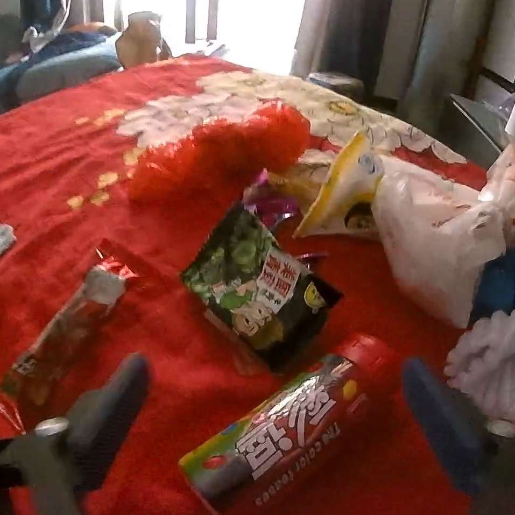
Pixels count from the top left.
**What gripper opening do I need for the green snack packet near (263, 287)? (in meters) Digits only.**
0.043

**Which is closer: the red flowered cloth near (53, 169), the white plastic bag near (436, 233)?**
white plastic bag

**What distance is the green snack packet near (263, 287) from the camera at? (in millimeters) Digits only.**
149

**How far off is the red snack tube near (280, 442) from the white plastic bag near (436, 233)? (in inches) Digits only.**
4.4

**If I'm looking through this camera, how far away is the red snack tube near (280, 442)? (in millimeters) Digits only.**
98

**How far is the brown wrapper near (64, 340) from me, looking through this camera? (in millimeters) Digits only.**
125

